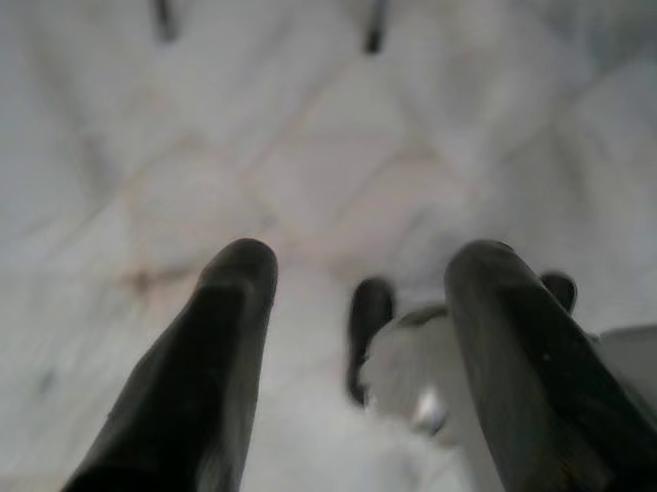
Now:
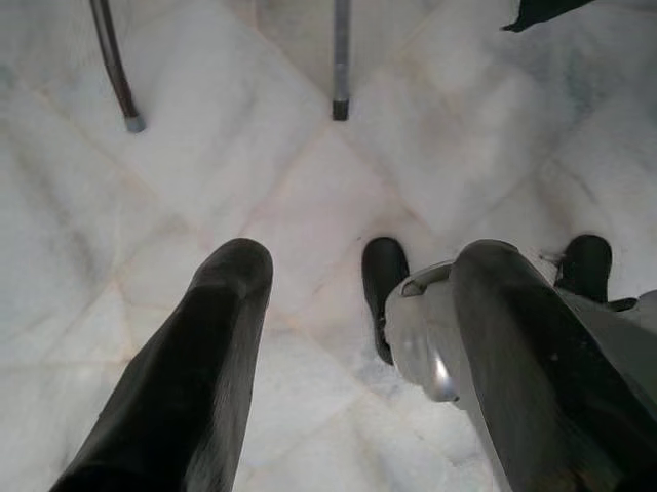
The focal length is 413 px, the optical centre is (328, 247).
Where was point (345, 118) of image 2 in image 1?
[376, 51]
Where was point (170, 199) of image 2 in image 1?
[194, 112]
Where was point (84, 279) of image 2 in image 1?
[93, 185]
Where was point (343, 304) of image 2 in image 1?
[358, 235]
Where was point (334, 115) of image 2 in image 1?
[366, 47]
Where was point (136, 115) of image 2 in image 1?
[167, 21]
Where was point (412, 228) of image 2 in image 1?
[431, 165]
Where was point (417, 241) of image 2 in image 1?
[435, 178]
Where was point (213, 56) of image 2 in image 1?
out of view
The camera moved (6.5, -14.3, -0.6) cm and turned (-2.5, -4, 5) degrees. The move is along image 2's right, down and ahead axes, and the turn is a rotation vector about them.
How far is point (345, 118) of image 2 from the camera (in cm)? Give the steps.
Same point in image 1: (376, 51)
Lens distortion: small
With the camera's turn undone = (376, 51) rotated by (2.5, 4, -5) degrees = (388, 22)
Disparity in y = 22 − 118 = -96 px
Pixels from centre = 22 − 247 = -225 px
Depth = (focal length × move down − pixels from centre × move ahead) ÷ disparity = (413 × (-14.3) − (-225) × (-0.6)) ÷ (-96) = (-5905.9 − 135) ÷ (-96) = -6040.9 ÷ (-96) = 62.9 cm
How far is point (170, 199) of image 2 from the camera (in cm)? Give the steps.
Same point in image 1: (194, 112)
Lens distortion: small
With the camera's turn undone = (194, 112) rotated by (2.5, 4, -5) degrees = (212, 106)
Disparity in y = 106 − 199 = -93 px
Pixels from centre = 106 − 247 = -141 px
Depth = (focal length × move down − pixels from centre × move ahead) ÷ disparity = (413 × (-14.3) − (-141) × (-0.6)) ÷ (-93) = (-5905.9 − 84.6) ÷ (-93) = -5990.5 ÷ (-93) = 64.4 cm
